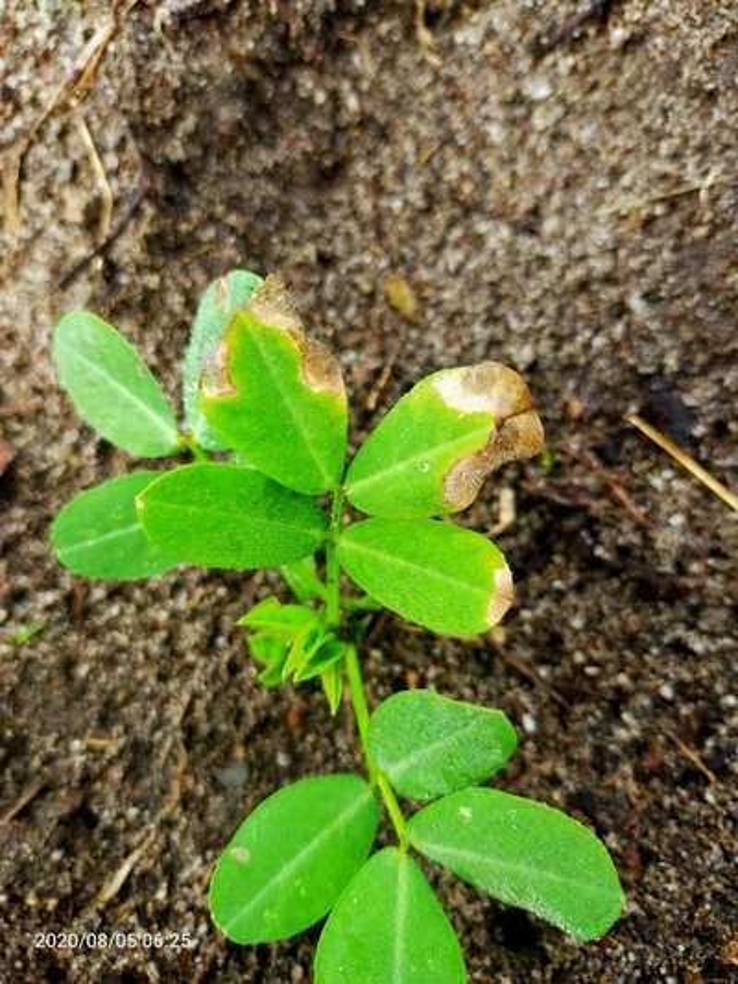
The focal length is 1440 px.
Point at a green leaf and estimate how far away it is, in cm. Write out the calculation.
Pixel: (279, 396)
Endpoints: (249, 301), (312, 493)
Size in the image = sqrt((312 - 249)**2 + (493 - 301)**2) = 202 px
Real size ~ 2.5 cm
Distance = focal length * real size / size in the image = 1440 * 2.5 / 202 = 17.8 cm
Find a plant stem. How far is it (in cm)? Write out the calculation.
Pixel: (355, 667)
Endpoints: (336, 490), (403, 848)
Size in the image = sqrt((403 - 336)**2 + (848 - 490)**2) = 364 px
Real size ~ 5.1 cm
Distance = focal length * real size / size in the image = 1440 * 5.1 / 364 = 20.2 cm
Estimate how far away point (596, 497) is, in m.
0.22
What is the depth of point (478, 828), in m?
0.18
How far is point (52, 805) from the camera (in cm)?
21.7
